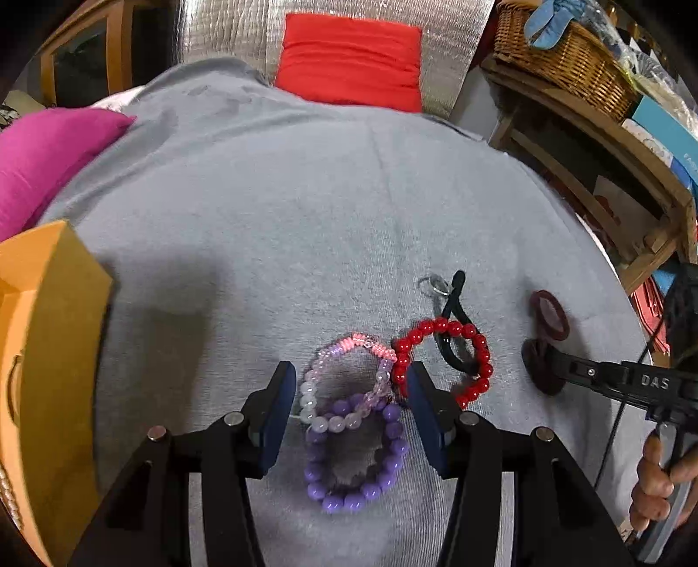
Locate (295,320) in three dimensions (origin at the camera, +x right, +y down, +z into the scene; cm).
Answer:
(-3.1, 1.2, 15.4)

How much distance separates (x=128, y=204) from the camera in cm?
18.8

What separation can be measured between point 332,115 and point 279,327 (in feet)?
1.29

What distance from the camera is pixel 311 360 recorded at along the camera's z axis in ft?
0.47

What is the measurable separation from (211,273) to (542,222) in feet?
1.33

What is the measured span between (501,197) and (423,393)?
33.4 cm

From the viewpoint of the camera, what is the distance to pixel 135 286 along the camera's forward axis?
146mm

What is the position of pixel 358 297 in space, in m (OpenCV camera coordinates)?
(0.006, -0.001, 0.169)

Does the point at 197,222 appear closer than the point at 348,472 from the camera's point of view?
No

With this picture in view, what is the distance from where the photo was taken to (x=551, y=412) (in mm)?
140

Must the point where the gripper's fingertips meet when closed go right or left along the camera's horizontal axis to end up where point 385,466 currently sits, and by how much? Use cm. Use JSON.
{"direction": "right", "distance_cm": 1.8}

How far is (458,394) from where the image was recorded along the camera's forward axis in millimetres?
140

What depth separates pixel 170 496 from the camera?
45 mm

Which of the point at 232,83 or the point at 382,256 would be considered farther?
the point at 232,83

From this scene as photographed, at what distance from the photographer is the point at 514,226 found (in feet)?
0.88

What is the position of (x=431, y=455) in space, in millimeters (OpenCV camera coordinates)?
(28, 53, 76)

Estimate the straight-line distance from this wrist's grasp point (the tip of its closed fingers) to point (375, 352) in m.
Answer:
0.02

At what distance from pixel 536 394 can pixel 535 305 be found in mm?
85

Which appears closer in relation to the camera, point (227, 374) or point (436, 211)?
point (227, 374)

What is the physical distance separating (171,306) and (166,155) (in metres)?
0.24

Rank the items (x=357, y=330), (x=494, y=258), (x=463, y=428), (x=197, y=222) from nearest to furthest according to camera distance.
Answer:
(x=463, y=428), (x=357, y=330), (x=197, y=222), (x=494, y=258)

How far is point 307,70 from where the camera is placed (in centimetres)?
48.5

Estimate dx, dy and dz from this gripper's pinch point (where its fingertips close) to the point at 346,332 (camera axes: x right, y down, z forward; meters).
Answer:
(-0.001, -0.016, 0.024)

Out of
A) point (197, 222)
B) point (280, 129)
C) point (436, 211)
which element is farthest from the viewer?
point (280, 129)

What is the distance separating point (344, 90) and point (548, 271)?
0.60m

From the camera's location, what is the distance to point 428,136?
1.309 ft

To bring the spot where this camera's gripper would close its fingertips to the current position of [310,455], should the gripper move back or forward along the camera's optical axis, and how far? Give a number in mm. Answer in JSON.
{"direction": "back", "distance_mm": 18}
